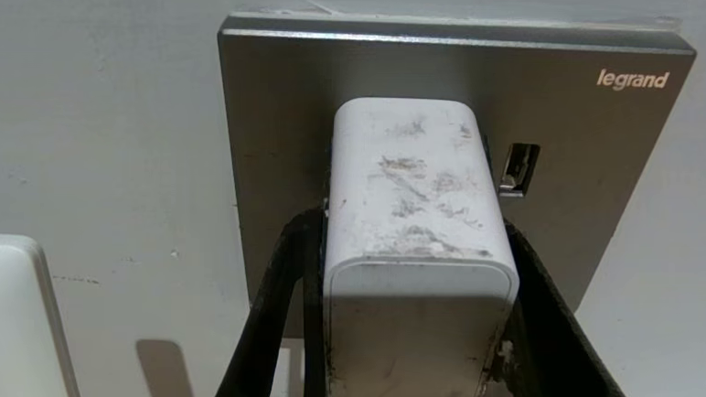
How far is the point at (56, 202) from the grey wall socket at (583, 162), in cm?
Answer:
12.1 centimeters
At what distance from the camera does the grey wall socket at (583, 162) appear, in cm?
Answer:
12.2 centimeters
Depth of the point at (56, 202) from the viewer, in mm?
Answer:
143 millimeters
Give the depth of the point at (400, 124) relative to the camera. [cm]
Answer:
10.8 centimeters
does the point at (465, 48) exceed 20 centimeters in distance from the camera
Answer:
no
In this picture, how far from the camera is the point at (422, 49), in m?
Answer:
0.107 meters
